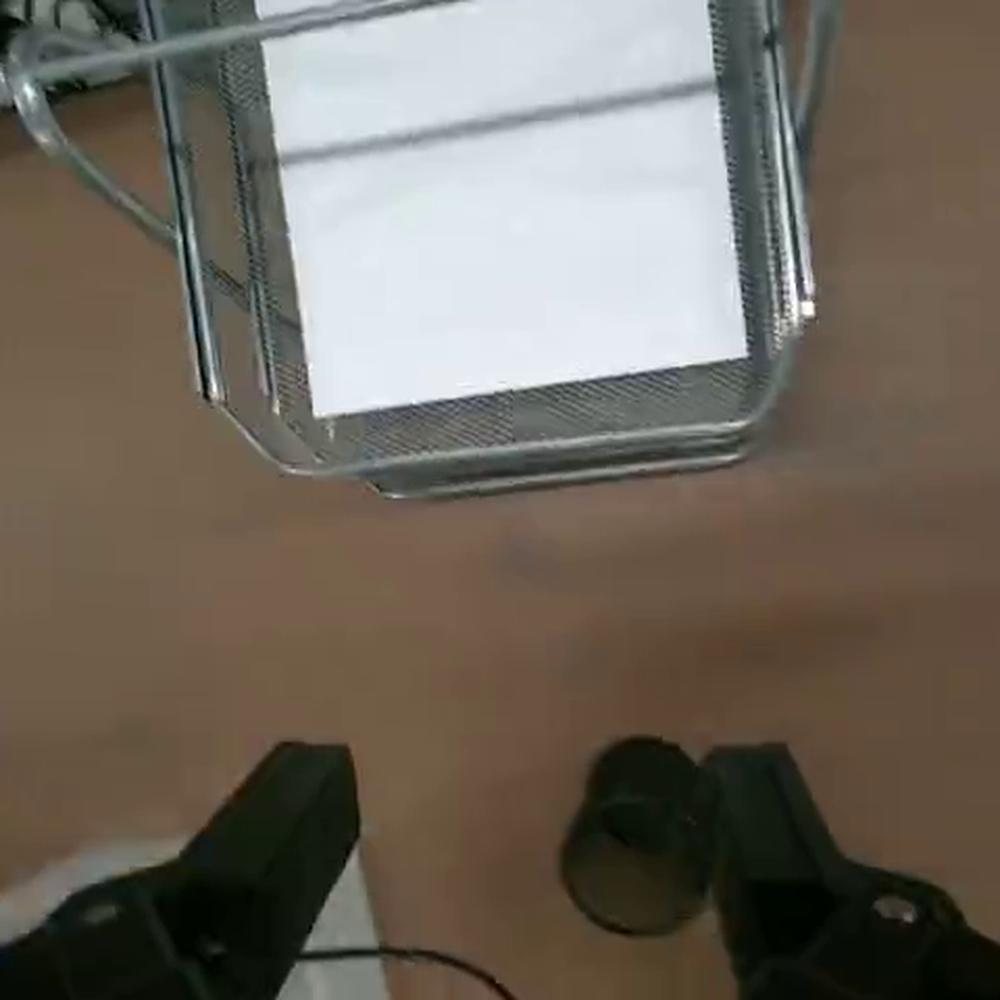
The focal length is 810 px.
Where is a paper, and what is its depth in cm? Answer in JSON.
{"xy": [507, 203], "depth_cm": 37.4}
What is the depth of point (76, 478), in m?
0.59
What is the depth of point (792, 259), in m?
0.33
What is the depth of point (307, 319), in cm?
39.1
